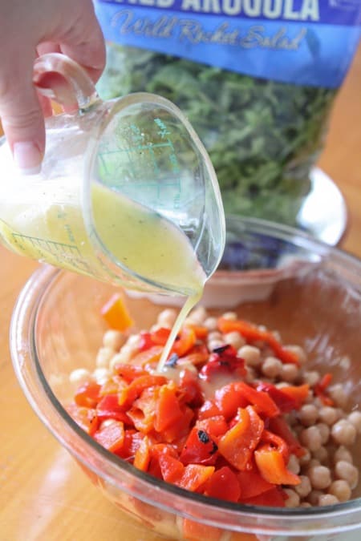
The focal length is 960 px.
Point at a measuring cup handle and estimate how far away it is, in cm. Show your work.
Position in the image: (64, 81)
Edges: (35, 60), (94, 102)
Size in the image = √((94 - 35)² + (102 - 60)²) = 72 px
Actual size ≈ 3.6 cm
Depth = focal length · actual size / size in the image = 960 · 3.6 / 72 = 48.0 cm
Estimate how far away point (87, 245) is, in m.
0.470
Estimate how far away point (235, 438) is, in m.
0.544
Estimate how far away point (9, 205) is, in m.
0.485
